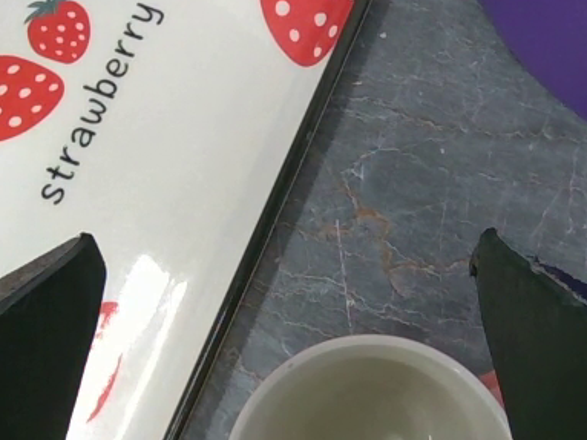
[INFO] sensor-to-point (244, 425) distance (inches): 7.2
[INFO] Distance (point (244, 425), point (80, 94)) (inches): 7.8
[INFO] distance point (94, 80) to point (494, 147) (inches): 7.5
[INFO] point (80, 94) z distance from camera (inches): 12.5
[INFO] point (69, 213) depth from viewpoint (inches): 12.0
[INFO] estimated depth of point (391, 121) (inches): 11.9
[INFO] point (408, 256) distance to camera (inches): 11.4
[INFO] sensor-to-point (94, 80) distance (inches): 12.5
